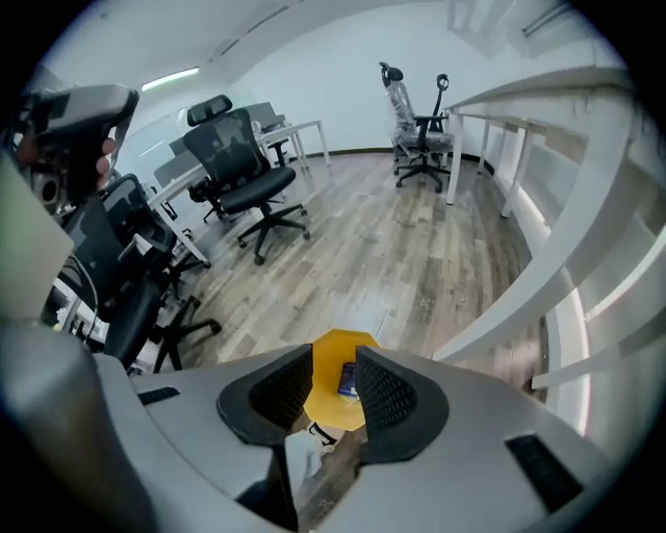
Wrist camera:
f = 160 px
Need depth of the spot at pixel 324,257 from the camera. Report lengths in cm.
96.9 cm, roughly.
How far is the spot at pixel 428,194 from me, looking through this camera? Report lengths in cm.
Approximately 121.6 cm.
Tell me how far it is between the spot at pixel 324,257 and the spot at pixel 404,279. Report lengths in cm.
It's about 48.3 cm.
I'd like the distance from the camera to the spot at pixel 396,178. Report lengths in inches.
Approximately 60.6 in.
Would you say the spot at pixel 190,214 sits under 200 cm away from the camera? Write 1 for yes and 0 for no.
0
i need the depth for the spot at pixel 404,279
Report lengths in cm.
74.2 cm, roughly.
